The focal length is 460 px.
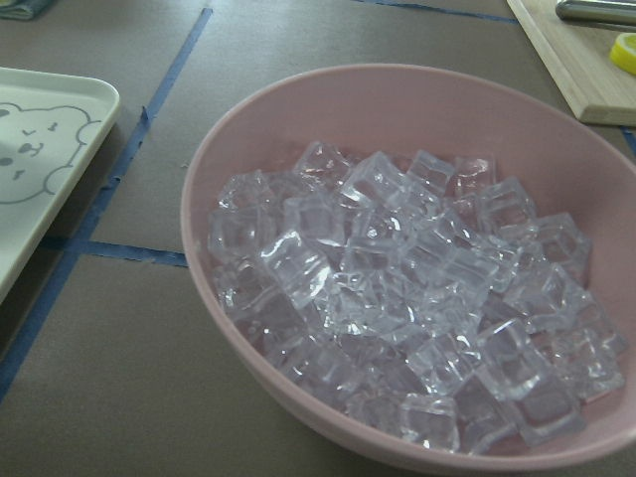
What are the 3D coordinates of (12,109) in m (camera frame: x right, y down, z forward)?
(-0.227, -0.098, 0.341)

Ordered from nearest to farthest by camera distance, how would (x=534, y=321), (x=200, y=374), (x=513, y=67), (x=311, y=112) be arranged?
1. (x=534, y=321)
2. (x=200, y=374)
3. (x=311, y=112)
4. (x=513, y=67)

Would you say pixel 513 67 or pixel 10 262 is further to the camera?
pixel 513 67

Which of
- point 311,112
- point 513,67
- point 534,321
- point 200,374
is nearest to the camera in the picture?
point 534,321

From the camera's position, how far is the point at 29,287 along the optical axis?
25.1 cm

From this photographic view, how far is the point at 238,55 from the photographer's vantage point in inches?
16.76

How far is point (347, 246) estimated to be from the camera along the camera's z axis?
214mm

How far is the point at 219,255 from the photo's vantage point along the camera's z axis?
0.191m

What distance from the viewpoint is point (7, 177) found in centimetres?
29.9

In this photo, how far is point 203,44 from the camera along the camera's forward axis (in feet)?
1.417

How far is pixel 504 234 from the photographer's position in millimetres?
238

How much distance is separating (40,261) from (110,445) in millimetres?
118

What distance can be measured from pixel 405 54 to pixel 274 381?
40.4 cm

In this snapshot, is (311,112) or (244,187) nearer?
(244,187)

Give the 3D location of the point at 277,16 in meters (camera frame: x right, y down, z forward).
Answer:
(-0.043, -0.235, 0.482)

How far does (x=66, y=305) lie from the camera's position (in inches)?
9.69

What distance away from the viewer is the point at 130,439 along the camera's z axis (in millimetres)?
206

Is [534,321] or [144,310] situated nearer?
[534,321]

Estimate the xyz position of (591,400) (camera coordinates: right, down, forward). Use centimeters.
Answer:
(10.4, 6.1, 17.5)

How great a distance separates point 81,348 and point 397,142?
20.3 cm

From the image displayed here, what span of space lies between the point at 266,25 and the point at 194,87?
0.132 m

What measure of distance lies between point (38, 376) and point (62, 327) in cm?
2.7

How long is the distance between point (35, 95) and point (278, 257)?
28.1 cm
